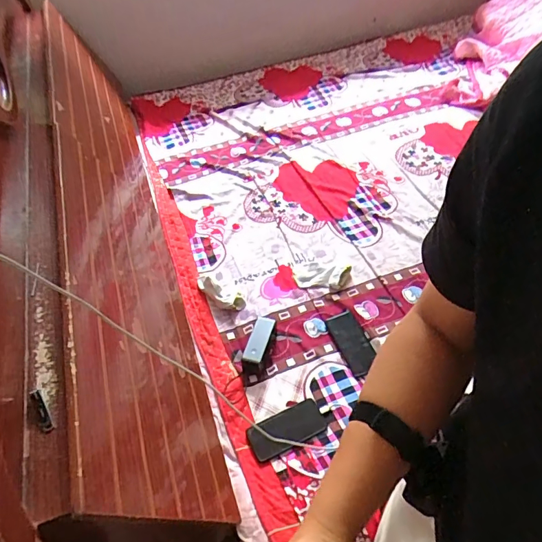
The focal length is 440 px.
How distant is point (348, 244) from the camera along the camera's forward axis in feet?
4.157

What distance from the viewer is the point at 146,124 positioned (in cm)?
169.0

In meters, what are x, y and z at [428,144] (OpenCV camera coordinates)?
(0.566, -0.453, 1.561)

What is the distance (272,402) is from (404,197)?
79.8 centimetres

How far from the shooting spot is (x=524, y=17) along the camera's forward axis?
1911mm

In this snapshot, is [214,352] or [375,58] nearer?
[214,352]

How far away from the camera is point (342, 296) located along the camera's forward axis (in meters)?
1.149

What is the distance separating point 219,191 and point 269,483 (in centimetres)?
92.1

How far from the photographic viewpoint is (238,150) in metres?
1.602

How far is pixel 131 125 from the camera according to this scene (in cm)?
165.1

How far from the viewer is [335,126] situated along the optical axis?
168.0 centimetres

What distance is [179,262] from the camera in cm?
125.0

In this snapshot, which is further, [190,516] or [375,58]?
[375,58]

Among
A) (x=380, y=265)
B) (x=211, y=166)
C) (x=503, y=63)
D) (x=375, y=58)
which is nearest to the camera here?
(x=380, y=265)

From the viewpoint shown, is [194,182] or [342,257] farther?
[194,182]

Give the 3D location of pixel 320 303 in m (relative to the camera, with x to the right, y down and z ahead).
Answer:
(0.129, 0.085, 1.138)

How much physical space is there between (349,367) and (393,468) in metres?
0.619

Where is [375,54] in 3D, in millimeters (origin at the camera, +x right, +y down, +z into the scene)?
(504, -1040, 2093)

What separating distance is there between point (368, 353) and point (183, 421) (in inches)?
18.22

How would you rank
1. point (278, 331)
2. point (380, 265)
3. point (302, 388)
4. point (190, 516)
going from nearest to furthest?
point (190, 516), point (302, 388), point (278, 331), point (380, 265)

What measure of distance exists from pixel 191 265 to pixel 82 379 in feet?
2.099

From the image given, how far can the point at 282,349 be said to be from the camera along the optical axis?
1058 millimetres

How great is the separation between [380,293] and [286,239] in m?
0.325
